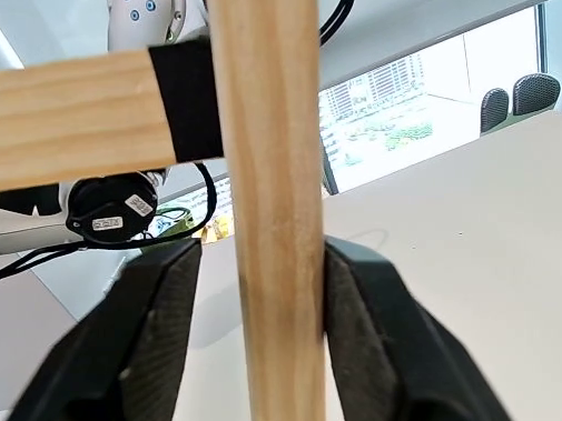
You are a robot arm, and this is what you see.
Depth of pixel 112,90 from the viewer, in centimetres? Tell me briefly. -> Estimated at 9.2 centimetres.
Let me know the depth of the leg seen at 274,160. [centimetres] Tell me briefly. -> Estimated at 8.1 centimetres.
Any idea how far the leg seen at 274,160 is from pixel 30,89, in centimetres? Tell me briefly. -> Estimated: 7.0 centimetres.
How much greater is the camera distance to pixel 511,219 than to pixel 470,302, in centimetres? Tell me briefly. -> Roughly 8.3 centimetres.
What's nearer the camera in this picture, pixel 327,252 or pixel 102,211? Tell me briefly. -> pixel 327,252
